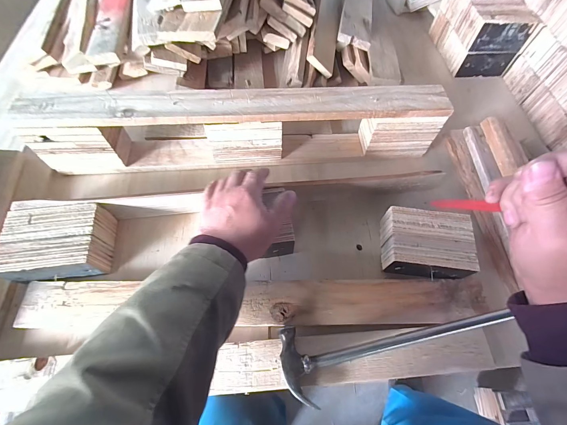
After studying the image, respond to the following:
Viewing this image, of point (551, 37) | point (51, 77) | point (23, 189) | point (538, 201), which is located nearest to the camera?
point (538, 201)

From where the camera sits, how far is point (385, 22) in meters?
0.663

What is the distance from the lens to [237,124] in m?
0.446

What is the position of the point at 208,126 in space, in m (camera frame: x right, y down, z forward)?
(-0.114, -0.132, 0.445)

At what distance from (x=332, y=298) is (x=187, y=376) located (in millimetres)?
219

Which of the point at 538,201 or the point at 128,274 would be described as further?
the point at 128,274

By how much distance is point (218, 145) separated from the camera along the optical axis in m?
0.478

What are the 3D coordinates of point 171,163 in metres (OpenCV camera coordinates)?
(-0.201, -0.089, 0.525)

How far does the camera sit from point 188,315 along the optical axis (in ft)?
0.846

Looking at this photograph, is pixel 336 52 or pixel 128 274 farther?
pixel 336 52

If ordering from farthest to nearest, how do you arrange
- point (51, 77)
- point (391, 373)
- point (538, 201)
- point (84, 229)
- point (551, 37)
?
1. point (51, 77)
2. point (551, 37)
3. point (84, 229)
4. point (391, 373)
5. point (538, 201)

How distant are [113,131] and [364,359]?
0.515 meters

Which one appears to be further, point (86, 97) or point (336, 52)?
point (336, 52)

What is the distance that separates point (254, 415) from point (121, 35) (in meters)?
0.699

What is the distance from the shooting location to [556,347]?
25.3cm

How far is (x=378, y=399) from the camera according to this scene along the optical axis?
0.886 metres

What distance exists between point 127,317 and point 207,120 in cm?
29.2

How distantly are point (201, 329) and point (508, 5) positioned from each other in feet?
2.786

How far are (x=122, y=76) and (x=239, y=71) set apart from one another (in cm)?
25.7

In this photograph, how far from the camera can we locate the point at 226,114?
1.403ft

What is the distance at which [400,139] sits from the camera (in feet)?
1.637

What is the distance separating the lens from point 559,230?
20.4cm

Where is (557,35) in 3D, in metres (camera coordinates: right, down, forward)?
(0.535, -0.345, 0.541)
